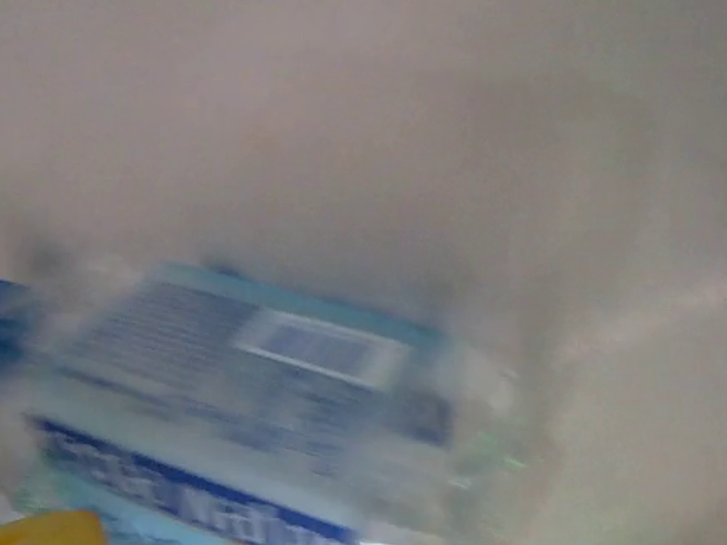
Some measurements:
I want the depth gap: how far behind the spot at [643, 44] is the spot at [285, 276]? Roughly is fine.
About 63 mm.
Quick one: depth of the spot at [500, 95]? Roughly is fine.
It's roughly 122 mm from the lens.
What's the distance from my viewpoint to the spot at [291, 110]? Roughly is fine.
Around 144 mm.
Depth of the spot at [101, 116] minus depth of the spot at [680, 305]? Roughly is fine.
42 mm.
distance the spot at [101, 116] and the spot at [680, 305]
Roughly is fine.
It comes to 140 mm.
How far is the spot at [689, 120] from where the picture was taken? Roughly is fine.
It's roughly 110 mm from the lens.
